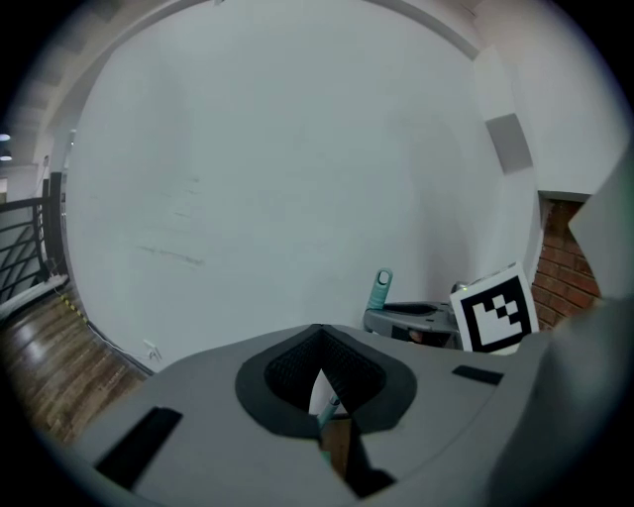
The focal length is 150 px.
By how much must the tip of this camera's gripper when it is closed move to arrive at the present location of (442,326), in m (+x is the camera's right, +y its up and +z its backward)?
(0.113, -0.019, -0.002)

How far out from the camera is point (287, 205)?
0.323 m

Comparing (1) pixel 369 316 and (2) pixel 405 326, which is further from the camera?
(1) pixel 369 316

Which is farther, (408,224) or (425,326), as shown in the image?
(408,224)

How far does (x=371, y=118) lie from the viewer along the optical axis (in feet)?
0.923

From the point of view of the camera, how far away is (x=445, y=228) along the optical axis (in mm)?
364

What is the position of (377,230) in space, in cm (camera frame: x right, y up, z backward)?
(14.8, 5.5, -35.1)

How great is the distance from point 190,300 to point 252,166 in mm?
420

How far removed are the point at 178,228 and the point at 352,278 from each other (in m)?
0.481

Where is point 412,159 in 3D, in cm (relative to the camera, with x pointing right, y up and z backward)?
(24.5, 24.0, -31.2)

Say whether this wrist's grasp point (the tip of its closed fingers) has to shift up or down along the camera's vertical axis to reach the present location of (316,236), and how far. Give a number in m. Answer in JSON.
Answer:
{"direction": "up", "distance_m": 0.091}

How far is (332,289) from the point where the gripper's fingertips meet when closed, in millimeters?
276

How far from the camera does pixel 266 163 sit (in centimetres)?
29.6

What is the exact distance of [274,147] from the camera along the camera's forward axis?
0.287m

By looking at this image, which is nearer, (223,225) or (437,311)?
(437,311)

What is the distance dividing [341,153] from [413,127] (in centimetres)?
23.3

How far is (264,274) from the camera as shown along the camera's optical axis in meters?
0.358

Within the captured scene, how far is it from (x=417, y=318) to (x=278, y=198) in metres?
0.329

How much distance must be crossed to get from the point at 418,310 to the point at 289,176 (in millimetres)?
348

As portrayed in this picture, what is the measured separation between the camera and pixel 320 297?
1.259 ft

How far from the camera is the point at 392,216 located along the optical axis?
0.345 meters

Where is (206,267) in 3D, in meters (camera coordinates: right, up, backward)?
(-0.295, -0.041, -0.342)

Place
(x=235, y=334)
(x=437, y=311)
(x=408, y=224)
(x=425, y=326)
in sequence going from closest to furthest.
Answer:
(x=425, y=326) < (x=437, y=311) < (x=408, y=224) < (x=235, y=334)

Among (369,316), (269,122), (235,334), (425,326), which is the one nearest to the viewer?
(425,326)

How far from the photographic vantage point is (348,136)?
292mm

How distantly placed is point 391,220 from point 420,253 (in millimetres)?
137

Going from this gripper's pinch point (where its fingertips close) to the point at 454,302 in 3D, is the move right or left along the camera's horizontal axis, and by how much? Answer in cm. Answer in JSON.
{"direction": "right", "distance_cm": 10.7}
